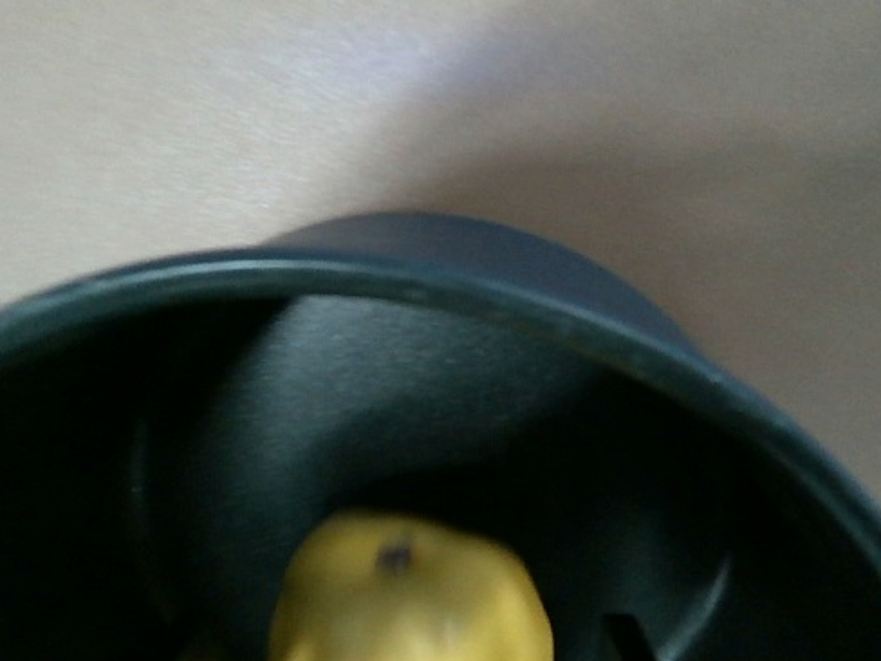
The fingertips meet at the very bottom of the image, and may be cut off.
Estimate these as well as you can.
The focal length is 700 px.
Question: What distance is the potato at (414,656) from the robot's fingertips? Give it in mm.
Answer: It measures 33 mm.

